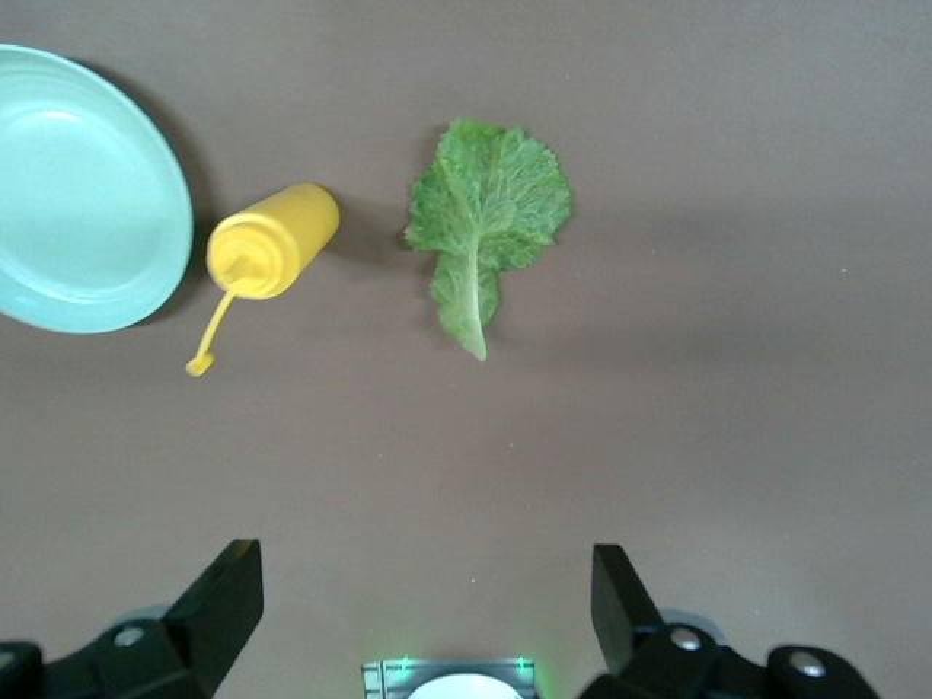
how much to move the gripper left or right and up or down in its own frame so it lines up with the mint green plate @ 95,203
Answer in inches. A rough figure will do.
left by 10 / up by 6
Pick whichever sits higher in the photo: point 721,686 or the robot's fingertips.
the robot's fingertips
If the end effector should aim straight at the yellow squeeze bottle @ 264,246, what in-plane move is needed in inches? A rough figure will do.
left by 4 / up by 4
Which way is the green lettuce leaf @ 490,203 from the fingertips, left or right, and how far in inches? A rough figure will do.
right by 1
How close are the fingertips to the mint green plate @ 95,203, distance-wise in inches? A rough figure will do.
16
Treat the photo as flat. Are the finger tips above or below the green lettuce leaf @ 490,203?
below
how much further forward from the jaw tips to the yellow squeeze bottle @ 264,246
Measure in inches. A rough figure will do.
6
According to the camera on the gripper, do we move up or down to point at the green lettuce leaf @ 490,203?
up
